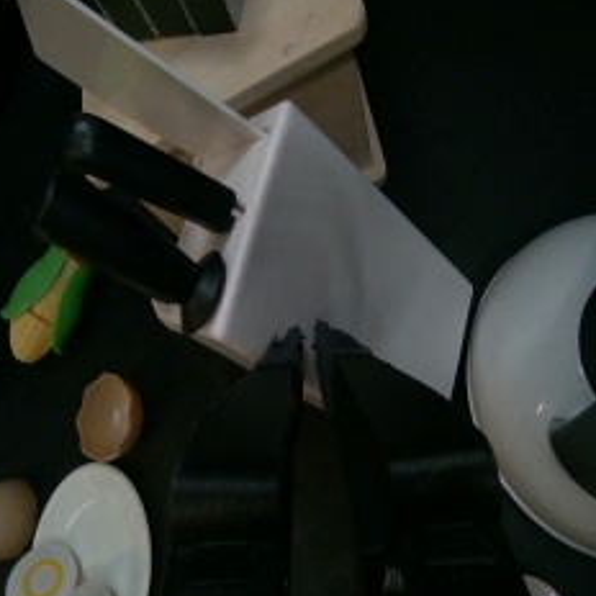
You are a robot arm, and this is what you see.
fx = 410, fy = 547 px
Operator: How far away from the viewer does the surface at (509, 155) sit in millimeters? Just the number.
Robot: 230
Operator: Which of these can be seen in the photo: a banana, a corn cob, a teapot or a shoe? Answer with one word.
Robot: Corn
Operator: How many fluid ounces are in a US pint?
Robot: There are 16 US fluid ounces in a US pint.
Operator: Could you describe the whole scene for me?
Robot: A black gripper reaches toward a white block holding items with black handles and a pale flat piece, with light wooden-looking pieces behind it. To the left are a corn cob with green leaves, a broken eggshell and a white plate-like object, and on the right is a rounded white object. Everything sits on a dark surface in dim light.
